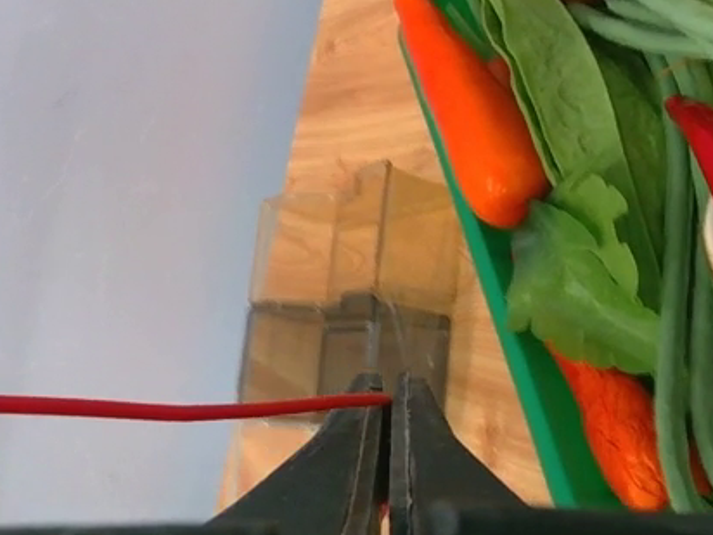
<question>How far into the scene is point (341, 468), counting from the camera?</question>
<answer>Around 0.094 meters</answer>
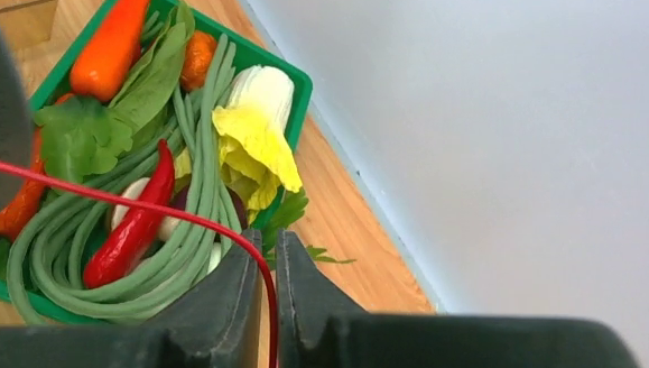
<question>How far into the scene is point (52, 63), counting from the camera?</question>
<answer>Around 0.476 meters</answer>
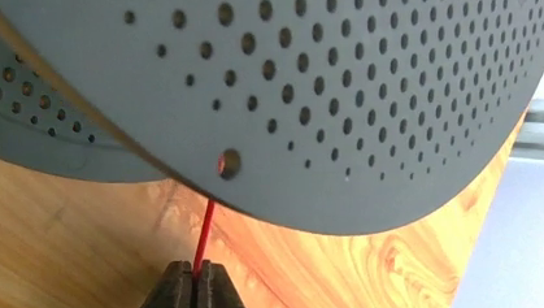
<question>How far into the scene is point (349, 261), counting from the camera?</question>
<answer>Around 0.221 meters</answer>
